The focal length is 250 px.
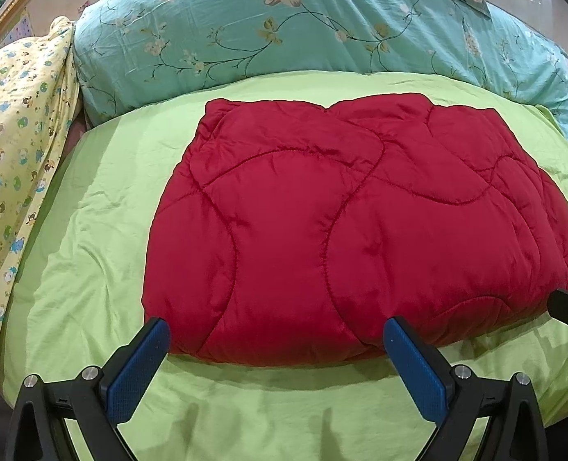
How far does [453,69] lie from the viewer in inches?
18.31

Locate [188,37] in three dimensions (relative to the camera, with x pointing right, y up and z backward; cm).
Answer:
(-20.8, 43.6, -41.4)

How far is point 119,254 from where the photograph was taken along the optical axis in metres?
0.28

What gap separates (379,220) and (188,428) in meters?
0.23

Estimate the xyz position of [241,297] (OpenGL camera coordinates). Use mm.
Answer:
(-27, -43, -156)

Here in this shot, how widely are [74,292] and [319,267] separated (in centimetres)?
32.2

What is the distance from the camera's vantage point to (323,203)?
6.93 inches

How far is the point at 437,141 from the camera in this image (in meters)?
0.21

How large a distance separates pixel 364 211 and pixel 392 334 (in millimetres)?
94

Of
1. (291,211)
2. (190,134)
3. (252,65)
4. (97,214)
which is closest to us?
(291,211)

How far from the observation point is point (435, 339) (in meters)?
0.15

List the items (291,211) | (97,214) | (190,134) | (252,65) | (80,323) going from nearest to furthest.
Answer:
(291,211) → (80,323) → (97,214) → (190,134) → (252,65)

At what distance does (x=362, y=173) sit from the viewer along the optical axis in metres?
0.19

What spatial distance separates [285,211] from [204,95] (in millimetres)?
478

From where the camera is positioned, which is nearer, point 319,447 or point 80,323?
point 319,447

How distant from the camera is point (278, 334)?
5.87 inches

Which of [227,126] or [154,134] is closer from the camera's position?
[227,126]

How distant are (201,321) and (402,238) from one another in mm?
144

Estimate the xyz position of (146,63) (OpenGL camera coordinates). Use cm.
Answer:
(-32.1, 40.8, -44.2)

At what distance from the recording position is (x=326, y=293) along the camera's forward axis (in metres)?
0.15

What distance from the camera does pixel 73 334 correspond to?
20.9 cm

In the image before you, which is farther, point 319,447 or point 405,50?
point 405,50

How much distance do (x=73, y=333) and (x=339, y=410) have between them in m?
0.31
